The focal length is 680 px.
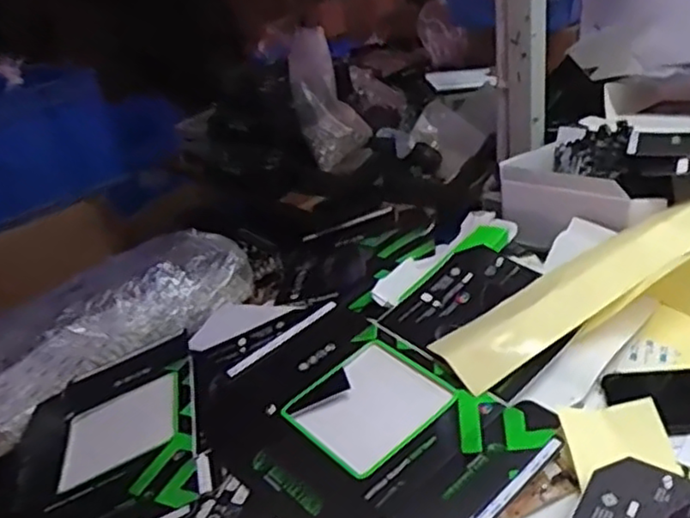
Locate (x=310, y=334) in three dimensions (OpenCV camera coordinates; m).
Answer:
(-0.037, 0.081, 0.740)

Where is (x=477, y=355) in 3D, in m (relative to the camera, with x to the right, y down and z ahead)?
(0.129, 0.094, 0.656)

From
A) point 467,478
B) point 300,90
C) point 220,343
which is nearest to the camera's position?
point 467,478

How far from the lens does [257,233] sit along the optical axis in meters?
1.25

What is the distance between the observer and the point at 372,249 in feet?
3.06

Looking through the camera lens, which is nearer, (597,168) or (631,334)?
(631,334)

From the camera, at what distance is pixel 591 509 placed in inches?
19.75

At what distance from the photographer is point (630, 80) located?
1010 millimetres

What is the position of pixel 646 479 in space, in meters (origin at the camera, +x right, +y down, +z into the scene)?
(0.237, 0.174, 0.518)

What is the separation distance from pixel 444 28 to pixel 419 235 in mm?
784

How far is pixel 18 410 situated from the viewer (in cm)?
82.7

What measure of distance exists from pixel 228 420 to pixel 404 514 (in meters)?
0.22

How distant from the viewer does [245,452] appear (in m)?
0.63

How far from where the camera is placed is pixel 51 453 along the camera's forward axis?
744mm

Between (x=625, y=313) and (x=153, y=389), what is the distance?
51.0 cm

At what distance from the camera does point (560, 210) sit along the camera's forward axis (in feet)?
2.73

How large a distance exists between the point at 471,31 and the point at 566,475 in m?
1.20

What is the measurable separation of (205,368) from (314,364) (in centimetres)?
14.5

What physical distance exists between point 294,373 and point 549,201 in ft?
1.29

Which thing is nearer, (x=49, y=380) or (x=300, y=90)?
(x=49, y=380)

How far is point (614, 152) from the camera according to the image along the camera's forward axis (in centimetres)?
87.7

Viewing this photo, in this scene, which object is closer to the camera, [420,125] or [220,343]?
[220,343]

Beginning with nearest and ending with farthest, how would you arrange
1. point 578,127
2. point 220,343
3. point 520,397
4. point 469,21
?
point 520,397, point 220,343, point 578,127, point 469,21
